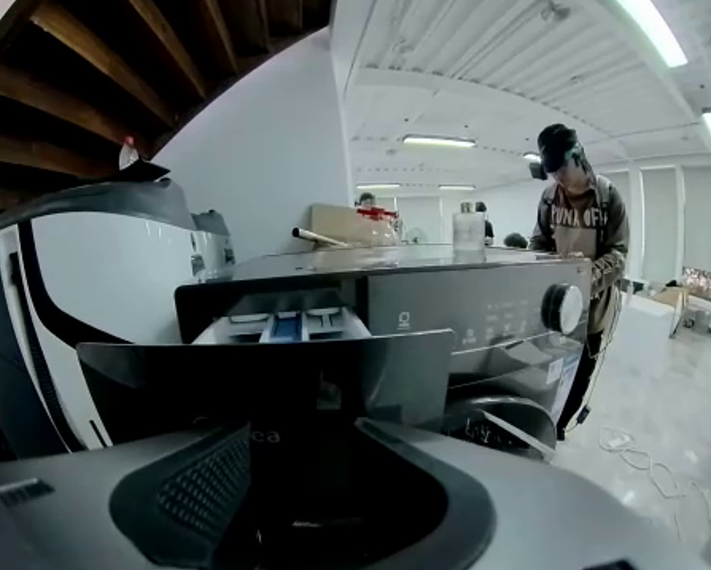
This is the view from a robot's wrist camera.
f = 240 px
**Question:** Let me know the depth of the point at (369, 284). Give it in metres.
**Answer:** 0.23 meters

**Question:** Pick the farther one: the point at (439, 117) or the point at (218, 249).
**Answer:** the point at (439, 117)

**Question:** Tell me if the point at (368, 134) is nearer to the camera than 7 meters.
**Answer:** yes

**Question:** What is the distance between the point at (134, 156) and the point at (369, 284), measured point to point in metres?
**Answer:** 0.84 meters

**Question:** What's the depth of the point at (204, 156) in this frame in metres?
**Answer:** 1.30 meters

**Question:** Is the point at (234, 148) nearer the camera than the point at (134, 156) is?
**Answer:** no

